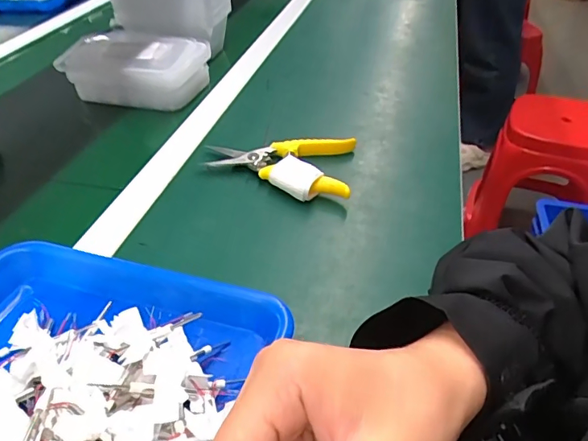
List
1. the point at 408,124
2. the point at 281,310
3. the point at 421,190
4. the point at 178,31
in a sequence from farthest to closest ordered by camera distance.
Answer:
1. the point at 178,31
2. the point at 408,124
3. the point at 421,190
4. the point at 281,310

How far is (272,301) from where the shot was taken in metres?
0.331

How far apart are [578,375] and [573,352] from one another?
0.013 metres

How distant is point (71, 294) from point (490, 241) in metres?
0.324

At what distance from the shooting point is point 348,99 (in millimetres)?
678

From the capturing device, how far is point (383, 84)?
0.664 m

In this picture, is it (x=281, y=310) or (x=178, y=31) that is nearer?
(x=281, y=310)

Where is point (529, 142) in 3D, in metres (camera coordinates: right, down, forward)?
(0.562, -0.185, 1.118)

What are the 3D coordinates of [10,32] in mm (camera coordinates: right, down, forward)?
(-624, -413, 1004)

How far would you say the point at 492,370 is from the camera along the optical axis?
20.6 centimetres

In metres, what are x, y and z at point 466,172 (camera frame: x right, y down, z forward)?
(0.669, -0.185, 1.808)

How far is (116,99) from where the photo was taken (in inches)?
25.15

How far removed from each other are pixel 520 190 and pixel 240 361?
138.5cm

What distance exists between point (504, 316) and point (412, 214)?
222 mm

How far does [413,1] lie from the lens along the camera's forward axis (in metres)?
0.986

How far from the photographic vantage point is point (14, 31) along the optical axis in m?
1.001

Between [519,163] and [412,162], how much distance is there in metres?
0.765

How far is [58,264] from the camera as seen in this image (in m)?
0.368

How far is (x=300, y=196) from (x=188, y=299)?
6.34 inches

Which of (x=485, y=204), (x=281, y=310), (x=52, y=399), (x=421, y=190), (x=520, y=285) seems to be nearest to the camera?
(x=52, y=399)

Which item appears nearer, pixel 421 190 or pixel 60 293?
pixel 60 293

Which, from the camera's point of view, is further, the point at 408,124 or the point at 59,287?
the point at 408,124

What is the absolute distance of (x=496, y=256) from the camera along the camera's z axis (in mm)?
309
